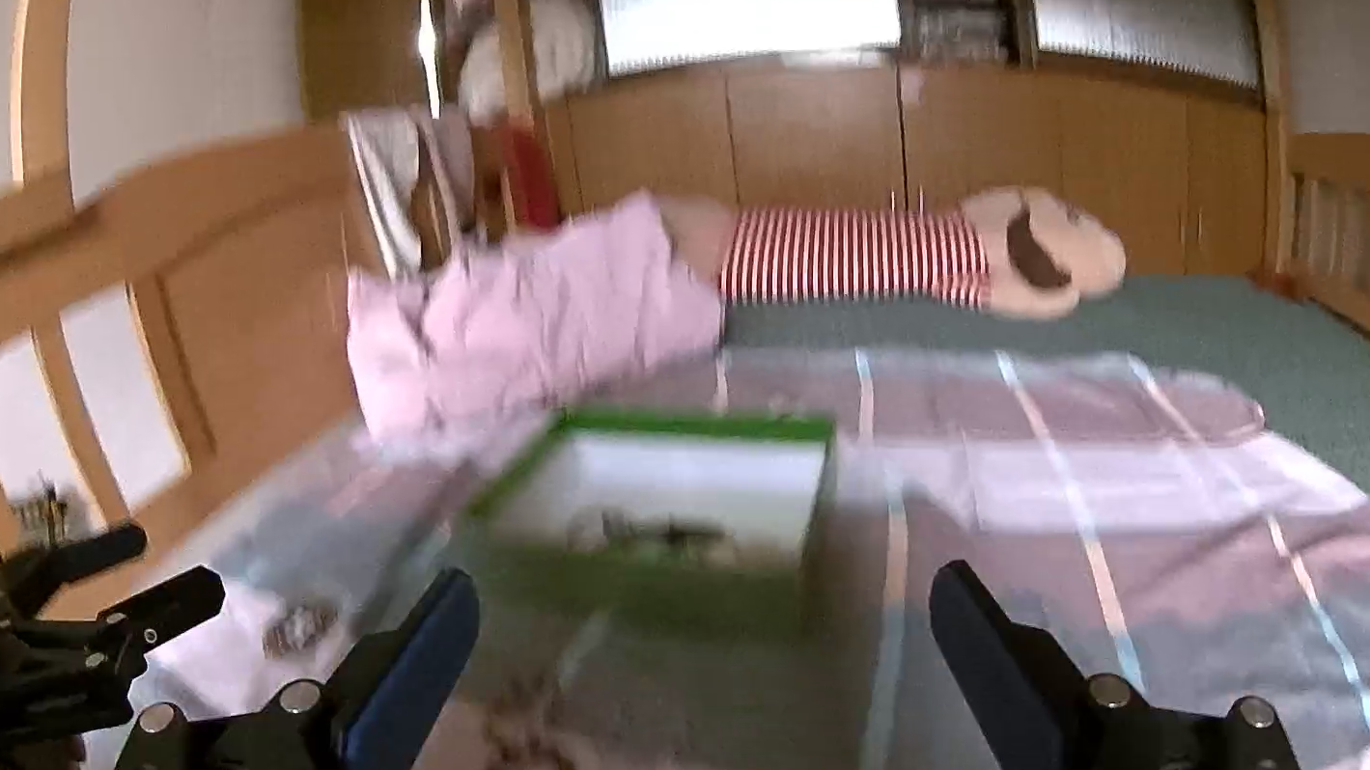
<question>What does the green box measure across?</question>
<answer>11.7 inches</answer>
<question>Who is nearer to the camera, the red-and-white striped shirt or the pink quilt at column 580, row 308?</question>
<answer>The pink quilt</answer>
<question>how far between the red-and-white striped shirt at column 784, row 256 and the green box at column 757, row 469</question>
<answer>25.9 inches</answer>
